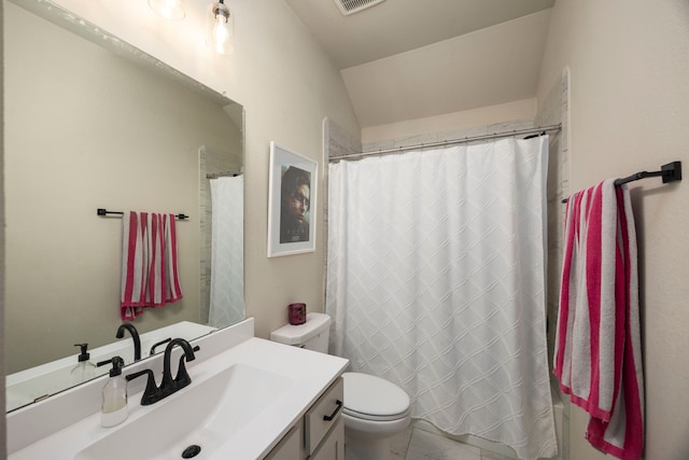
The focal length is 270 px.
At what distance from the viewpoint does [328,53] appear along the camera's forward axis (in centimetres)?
201

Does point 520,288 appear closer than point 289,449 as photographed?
No

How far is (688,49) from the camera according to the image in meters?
0.63

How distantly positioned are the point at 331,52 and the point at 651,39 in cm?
177

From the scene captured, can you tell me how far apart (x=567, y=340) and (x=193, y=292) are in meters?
1.45

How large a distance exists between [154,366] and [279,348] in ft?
1.47

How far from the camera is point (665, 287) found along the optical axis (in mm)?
711

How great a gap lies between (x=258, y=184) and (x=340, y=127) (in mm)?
1096

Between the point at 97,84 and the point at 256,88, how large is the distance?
69 cm

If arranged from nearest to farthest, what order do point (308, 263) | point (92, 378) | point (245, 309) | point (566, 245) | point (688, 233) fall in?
point (688, 233)
point (92, 378)
point (566, 245)
point (245, 309)
point (308, 263)

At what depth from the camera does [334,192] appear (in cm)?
196

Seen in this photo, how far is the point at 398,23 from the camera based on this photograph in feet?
5.64

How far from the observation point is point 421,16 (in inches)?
65.8

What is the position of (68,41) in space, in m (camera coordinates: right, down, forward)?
(-0.76, -0.52, 0.74)

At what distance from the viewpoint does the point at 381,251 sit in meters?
1.81

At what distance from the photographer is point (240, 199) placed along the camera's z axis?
126 cm

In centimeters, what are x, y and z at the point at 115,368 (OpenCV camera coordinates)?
(-62, 38, 73)

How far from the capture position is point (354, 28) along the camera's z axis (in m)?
1.77

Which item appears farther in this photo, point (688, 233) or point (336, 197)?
point (336, 197)

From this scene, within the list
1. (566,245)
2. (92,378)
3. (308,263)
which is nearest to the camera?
(92,378)

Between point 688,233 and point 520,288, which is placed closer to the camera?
point 688,233

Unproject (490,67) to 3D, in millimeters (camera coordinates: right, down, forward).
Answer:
(1068, -1190, 1962)

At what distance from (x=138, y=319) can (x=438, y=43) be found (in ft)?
7.67
